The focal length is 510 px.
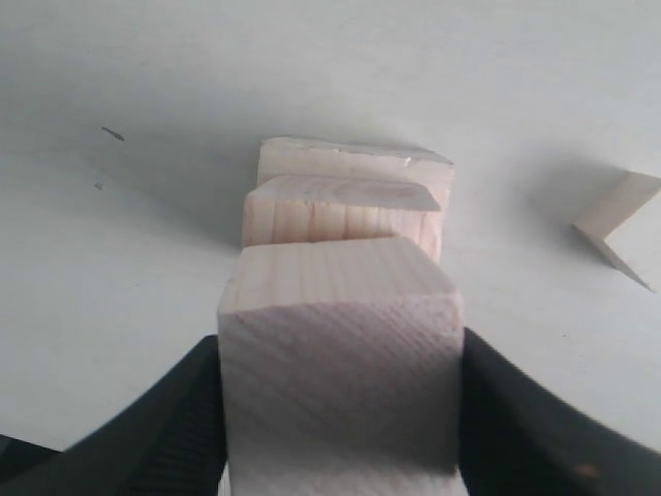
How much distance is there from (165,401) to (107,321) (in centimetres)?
25.4

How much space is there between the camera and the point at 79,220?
0.996 ft

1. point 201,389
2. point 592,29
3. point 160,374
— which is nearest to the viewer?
point 201,389

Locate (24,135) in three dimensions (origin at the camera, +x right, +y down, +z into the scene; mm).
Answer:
(-174, -53, 295)

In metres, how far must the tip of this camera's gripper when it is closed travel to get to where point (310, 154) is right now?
0.107

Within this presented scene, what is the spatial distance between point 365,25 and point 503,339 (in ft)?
0.633

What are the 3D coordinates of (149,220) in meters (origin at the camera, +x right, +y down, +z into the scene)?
(-0.105, -0.004, 0.300)

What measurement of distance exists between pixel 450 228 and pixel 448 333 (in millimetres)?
188

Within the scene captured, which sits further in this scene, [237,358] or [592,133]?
[592,133]

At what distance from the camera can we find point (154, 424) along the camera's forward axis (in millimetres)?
82

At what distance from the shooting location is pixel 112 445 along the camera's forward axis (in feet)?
0.245

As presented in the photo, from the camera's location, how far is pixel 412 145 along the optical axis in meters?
0.278

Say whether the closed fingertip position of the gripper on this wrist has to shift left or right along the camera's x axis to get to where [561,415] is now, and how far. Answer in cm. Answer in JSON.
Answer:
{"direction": "right", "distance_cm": 3.4}

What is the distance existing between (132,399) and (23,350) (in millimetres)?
75

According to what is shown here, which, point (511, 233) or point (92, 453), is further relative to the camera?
point (511, 233)

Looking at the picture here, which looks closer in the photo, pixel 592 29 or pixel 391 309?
pixel 391 309

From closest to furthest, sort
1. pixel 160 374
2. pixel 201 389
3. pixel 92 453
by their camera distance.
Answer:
pixel 92 453, pixel 201 389, pixel 160 374

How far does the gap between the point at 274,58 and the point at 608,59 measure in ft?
0.565

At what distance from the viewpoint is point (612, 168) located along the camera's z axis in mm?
273

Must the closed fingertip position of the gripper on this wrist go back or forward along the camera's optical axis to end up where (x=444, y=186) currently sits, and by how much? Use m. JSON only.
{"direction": "forward", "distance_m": 0.084}

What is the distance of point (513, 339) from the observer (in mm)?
299

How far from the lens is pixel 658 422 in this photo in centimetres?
30.4

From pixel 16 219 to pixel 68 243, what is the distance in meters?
0.034

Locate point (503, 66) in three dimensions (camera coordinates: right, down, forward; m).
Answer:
(0.091, -0.083, 0.266)

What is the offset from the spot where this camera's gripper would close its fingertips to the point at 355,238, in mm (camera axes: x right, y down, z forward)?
(6, -31, 30)

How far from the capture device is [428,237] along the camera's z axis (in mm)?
148

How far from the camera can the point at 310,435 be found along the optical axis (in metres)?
0.107
